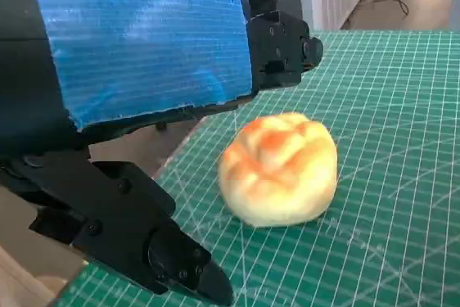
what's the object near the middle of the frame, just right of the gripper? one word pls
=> bun
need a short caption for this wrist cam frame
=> A black gripper with blue tape on it reaches toward a golden-brown bun on a green cutting mat.
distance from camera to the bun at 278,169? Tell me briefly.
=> Roughly 18.6 centimeters from the viewpoint.
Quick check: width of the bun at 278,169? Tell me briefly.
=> Somewhere near 7.5 centimeters.
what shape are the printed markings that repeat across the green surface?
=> They're mostly a grid of squares, with some diagonal lines crossing it.
